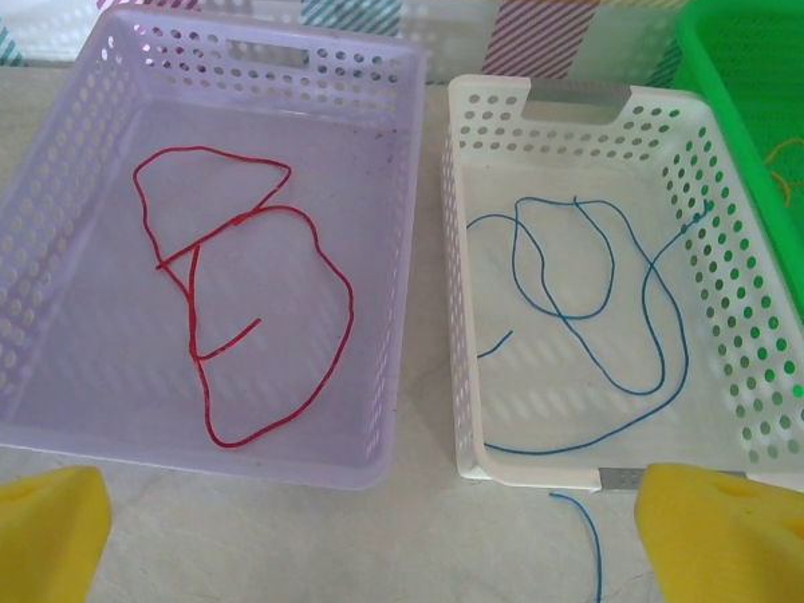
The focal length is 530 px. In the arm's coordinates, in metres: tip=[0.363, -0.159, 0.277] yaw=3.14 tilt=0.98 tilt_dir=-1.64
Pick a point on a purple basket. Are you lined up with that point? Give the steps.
Purple basket: pixel (27, 307)
Where the gripper would land if it went straight down: (328, 568)
Gap right in the image ≈ -0.204 m
Gap up in the image ≈ 0.154 m
Image right, in the arm's axes = (cos(yaw), sin(yaw)) = (cos(3.14), sin(3.14)) = (-1.000, 0.002)
Image up, in the arm's axes = (-sin(yaw), cos(yaw)) = (-0.002, -1.000)
Move = gap right * image right + gap up * image up = -0.204 * (-1.000, 0.002) + 0.154 * (-0.002, -1.000) = (0.204, -0.154) m
Goal = tip + move = (0.363, -0.159) + (0.204, -0.154) = (0.567, -0.313) m
Distance to move = sqrt(0.204^2 + (-0.154)^2) = 0.256 m
Lined up (within 0.02 m)? 0.256 >= 0.02, so no
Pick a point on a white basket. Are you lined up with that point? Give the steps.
White basket: pixel (464, 307)
Where the gripper would land if it went straight down: (328, 568)
Gap right in the image ≈ 0.073 m
Gap up in the image ≈ 0.131 m
Image right, in the arm's axes = (cos(yaw), sin(yaw)) = (cos(3.14), sin(3.14)) = (-1.000, 0.002)
Image up, in the arm's axes = (-sin(yaw), cos(yaw)) = (-0.002, -1.000)
Move = gap right * image right + gap up * image up = 0.073 * (-1.000, 0.002) + 0.131 * (-0.002, -1.000) = (-0.073, -0.131) m
Goal = tip + move = (0.363, -0.159) + (-0.073, -0.131) = (0.290, -0.290) m
Distance to move = sqrt((-0.073)^2 + (-0.131)^2) = 0.150 m
Lined up (within 0.02 m)? 0.150 >= 0.02, so no
